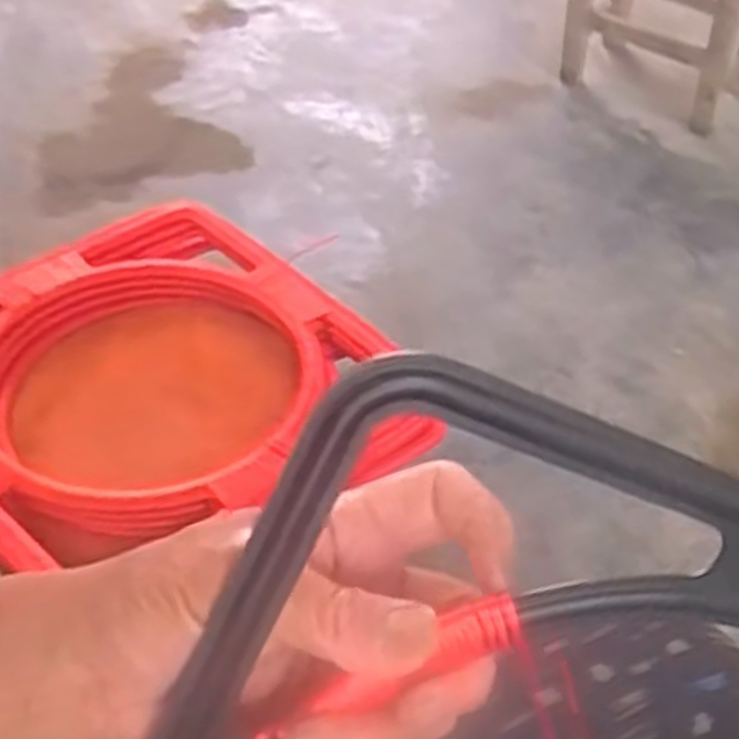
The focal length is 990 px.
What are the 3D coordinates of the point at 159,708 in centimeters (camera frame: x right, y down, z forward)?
(-6.2, 10.1, 29.4)

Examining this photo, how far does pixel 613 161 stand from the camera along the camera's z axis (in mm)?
1552

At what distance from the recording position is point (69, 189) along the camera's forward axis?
1496 millimetres

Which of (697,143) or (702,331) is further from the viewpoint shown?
(697,143)

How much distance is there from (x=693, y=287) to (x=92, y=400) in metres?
0.840

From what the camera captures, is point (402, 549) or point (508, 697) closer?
point (402, 549)

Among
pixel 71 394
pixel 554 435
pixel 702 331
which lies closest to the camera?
pixel 554 435

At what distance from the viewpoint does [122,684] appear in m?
0.292

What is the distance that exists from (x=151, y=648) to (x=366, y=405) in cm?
9.7

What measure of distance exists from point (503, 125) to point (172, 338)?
90.7 cm

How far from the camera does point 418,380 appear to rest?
0.244 m

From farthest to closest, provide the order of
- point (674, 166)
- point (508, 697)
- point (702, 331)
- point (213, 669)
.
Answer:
point (674, 166) → point (702, 331) → point (508, 697) → point (213, 669)

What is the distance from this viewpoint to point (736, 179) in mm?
1499

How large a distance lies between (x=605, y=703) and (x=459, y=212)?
43.76 inches

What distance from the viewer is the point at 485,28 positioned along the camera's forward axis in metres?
1.883

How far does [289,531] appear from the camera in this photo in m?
0.262

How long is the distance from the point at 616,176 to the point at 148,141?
69.2cm

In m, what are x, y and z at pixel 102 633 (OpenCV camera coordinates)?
(-0.075, 0.075, 0.286)

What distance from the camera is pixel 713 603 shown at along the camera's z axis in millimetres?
288

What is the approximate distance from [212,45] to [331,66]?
225mm

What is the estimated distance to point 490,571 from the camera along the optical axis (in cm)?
28.3

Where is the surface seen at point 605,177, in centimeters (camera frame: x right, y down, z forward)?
(36.1, -28.8, 152.0)

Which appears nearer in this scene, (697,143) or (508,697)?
(508,697)
